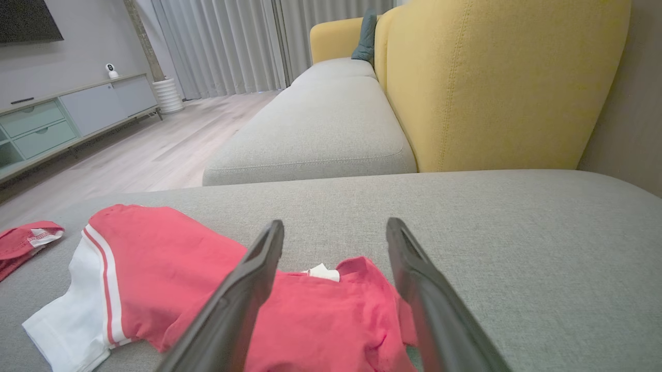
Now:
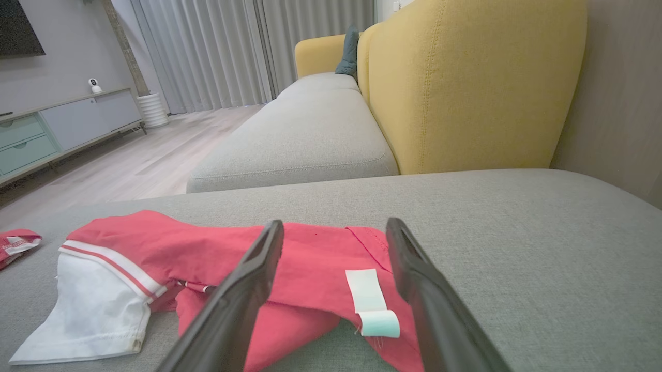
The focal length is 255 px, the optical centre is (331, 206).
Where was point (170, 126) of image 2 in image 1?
[186, 112]
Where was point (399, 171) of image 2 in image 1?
[417, 167]
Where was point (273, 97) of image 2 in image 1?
[287, 83]
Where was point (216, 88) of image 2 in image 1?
[230, 73]
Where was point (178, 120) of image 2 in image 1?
[193, 105]
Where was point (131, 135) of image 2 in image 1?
[147, 120]
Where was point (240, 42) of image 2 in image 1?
[255, 25]
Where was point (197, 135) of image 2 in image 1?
[211, 121]
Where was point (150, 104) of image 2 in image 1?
[165, 89]
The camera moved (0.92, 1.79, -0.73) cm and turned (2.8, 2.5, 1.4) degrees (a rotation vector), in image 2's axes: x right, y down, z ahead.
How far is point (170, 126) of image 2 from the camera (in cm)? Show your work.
In image 1: (186, 112)
Lens distortion: small
Without the rotation = (186, 112) rotated by (-2.8, -2.5, -1.4) degrees = (171, 127)
Disparity in x = 171 − 170 = 1 px, too small to triangulate
Depth ≈ 295.6 cm
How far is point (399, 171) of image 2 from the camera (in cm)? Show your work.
In image 1: (417, 167)
Lens distortion: small
Without the rotation = (417, 167) rotated by (-2.8, -2.5, -1.4) degrees = (403, 178)
Disparity in y = 178 − 171 = 7 px, too small to triangulate
Depth ≈ 66.9 cm
